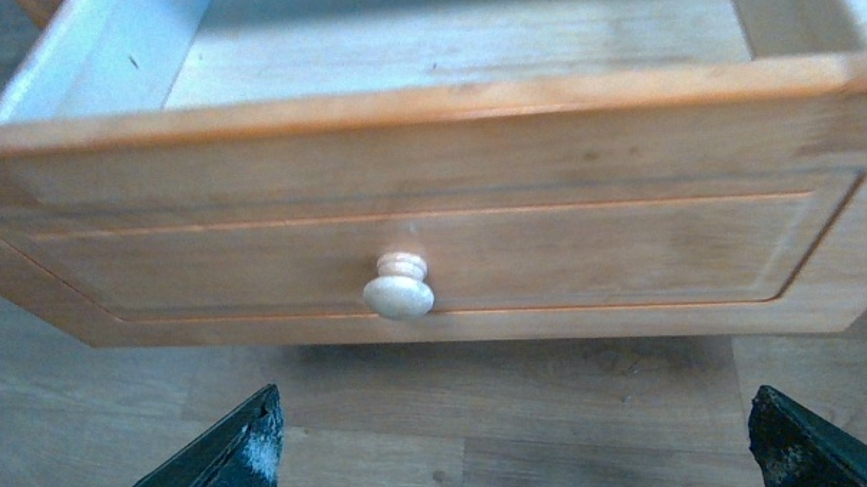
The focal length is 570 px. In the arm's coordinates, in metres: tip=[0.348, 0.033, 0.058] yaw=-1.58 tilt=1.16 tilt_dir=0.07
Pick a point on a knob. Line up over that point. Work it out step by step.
Knob: at (399, 288)
Going straight down, the gripper lands: below the picture
Gap right in the picture ≈ -0.040 m
Gap up in the picture ≈ 0.069 m
Picture right, in the arm's axes = (cos(yaw), sin(yaw)) = (cos(-1.58), sin(-1.58)) = (-0.009, -1.000)
Picture up, in the arm's axes = (-sin(yaw), cos(yaw)) = (1.000, -0.009)
Move = gap right × picture right + gap up × picture up = -0.040 × (-0.009, -1.000) + 0.069 × (1.000, -0.009) = (0.069, 0.039) m
New position = tip + move = (0.348, 0.033) + (0.069, 0.039) = (0.417, 0.072) m
Length of the move = √(0.069² + 0.039²) = 0.079 m
Lined up already (within 0.02 m)? 0.079 ≥ 0.02, so no
